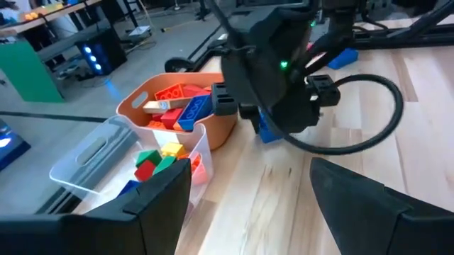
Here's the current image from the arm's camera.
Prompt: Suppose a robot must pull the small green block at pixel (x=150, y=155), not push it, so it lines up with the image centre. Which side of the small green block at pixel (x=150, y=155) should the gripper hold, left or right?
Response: right

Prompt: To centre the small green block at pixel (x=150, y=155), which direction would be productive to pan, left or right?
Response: left

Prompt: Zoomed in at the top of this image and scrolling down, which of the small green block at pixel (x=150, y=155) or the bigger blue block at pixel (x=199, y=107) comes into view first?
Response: the bigger blue block

